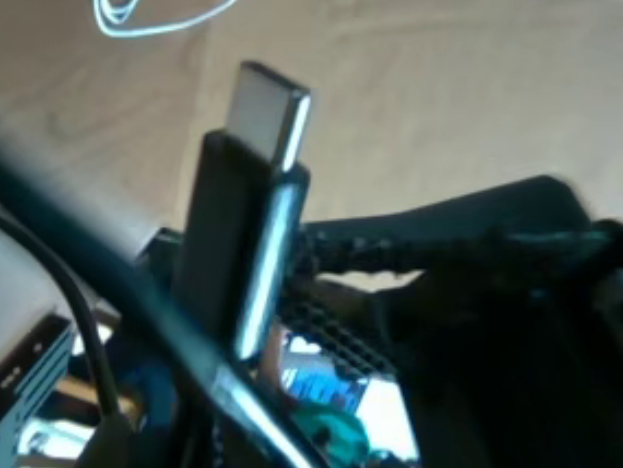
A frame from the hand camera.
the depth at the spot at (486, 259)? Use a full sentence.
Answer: The spot at (486, 259) appears at a camera distance of 15.6 cm.
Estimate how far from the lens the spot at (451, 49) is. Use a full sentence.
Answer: From the lens, the spot at (451, 49) is about 80.7 cm away.
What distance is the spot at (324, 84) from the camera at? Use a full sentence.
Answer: From where the picture was taken, the spot at (324, 84) is about 84.4 cm away.
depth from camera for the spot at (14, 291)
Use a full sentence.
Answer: Looking through the camera, the spot at (14, 291) is about 50.2 cm away.
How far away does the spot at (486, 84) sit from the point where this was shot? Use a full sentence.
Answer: From the viewpoint of this photo, the spot at (486, 84) is 81.7 cm away.
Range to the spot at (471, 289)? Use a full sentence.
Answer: The z-distance from the camera to the spot at (471, 289) is 16.8 cm.
